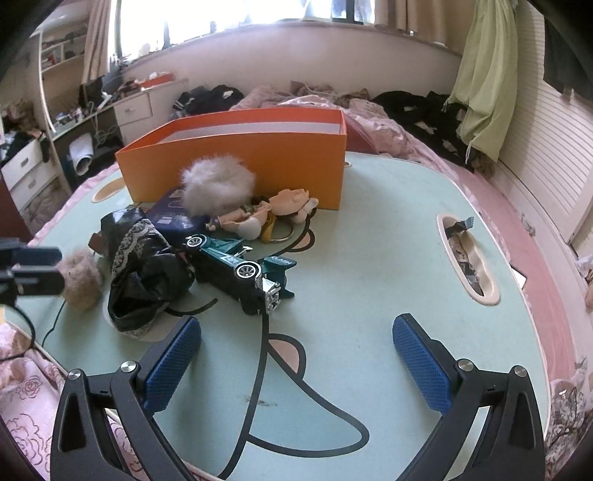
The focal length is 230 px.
From where the picture was taken, the white pompom at (219, 184) is about 15 cm away.
From where the picture was taken, the surface at (185, 254) is about 12 cm away.
From where the picture was taken, the toy car at (241, 266) is about 11 cm away.
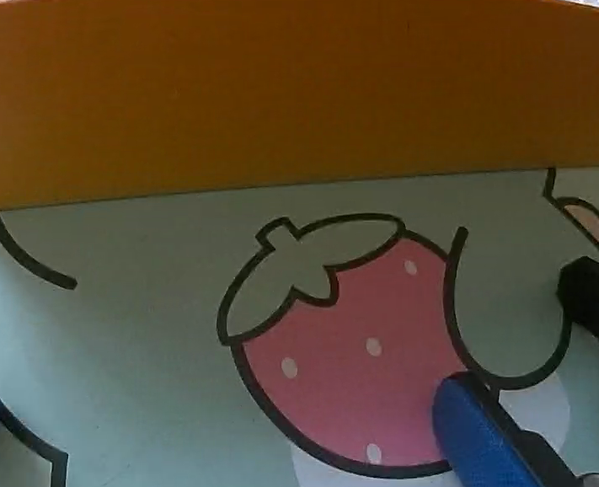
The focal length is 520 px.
From where the picture was taken, the orange box at (282, 101) is about 12 cm away.
From where the picture was taken, the surface at (579, 442) is about 12 cm away.
From where the picture was taken, the surface at (340, 319) is about 13 cm away.
